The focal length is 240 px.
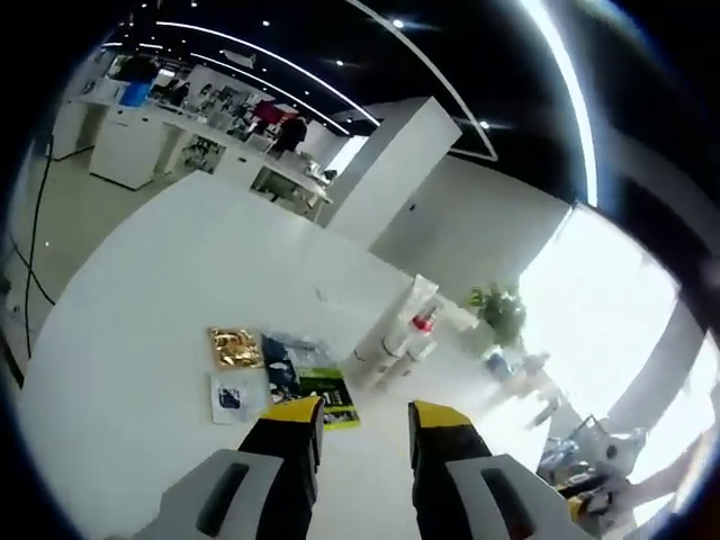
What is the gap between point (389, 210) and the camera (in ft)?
9.205

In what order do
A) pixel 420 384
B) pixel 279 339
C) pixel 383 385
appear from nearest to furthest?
pixel 279 339 → pixel 383 385 → pixel 420 384

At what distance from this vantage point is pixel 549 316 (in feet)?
6.162

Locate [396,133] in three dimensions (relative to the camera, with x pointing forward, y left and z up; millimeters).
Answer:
(2225, -314, 1809)

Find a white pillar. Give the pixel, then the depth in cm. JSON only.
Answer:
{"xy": [394, 169], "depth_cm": 247.2}

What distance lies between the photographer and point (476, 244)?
2.635 m

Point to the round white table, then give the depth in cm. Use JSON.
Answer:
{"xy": [169, 281], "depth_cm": 25.1}

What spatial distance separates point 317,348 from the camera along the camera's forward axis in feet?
1.215

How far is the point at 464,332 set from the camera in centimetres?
117.3

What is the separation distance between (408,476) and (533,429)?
0.807 m

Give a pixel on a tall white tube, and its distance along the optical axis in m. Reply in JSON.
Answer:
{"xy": [421, 295], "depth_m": 0.334}

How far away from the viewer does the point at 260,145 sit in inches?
104.72

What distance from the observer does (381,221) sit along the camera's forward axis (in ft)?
9.378

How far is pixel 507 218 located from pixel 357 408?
291.4 cm

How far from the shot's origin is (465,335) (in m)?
1.129

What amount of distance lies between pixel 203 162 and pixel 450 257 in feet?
13.217

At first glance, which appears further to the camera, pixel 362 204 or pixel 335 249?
pixel 362 204

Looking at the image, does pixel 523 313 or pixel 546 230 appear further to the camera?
pixel 546 230

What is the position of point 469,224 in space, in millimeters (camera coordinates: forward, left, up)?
(2758, -1290, 888)

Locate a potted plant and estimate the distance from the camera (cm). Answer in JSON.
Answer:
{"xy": [501, 315], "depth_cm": 98.4}

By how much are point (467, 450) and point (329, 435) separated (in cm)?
23.3
